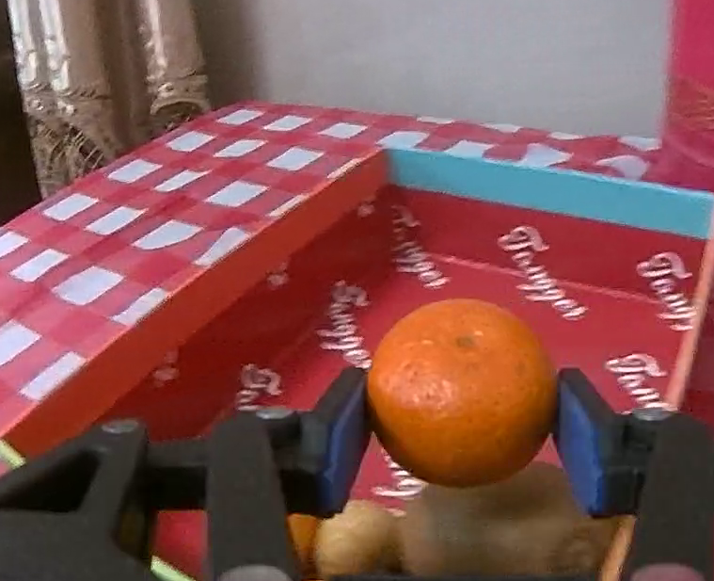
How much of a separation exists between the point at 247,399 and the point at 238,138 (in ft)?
1.08

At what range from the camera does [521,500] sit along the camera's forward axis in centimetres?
16.3

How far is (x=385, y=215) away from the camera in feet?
1.19

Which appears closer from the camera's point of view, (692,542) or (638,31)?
(692,542)

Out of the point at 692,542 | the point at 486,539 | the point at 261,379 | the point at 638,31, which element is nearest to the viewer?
the point at 692,542

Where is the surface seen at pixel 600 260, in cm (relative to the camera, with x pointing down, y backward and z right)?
(-1.3, -31.8, 11.5)

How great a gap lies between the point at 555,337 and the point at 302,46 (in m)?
0.46

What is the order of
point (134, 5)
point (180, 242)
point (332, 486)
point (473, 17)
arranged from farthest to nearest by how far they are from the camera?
point (134, 5) > point (473, 17) > point (180, 242) > point (332, 486)

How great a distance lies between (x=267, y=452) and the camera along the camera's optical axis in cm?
9.0

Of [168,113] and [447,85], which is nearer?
[447,85]

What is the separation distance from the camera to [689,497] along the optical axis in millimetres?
70

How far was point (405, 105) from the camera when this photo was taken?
2.048 feet

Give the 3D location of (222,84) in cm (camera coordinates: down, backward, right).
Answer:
(-22.1, -73.6, -15.1)

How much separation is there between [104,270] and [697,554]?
1.262 feet

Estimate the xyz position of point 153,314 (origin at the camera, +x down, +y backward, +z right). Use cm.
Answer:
(0.9, -24.3, -7.3)

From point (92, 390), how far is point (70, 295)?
17.3 cm

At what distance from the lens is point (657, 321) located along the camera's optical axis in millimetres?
298

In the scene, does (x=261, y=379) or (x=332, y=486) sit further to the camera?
(x=261, y=379)

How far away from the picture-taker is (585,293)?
32.4 cm

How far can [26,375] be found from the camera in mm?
317

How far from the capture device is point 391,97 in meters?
0.63

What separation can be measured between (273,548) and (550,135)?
480 mm

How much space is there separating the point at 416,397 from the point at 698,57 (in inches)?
12.56
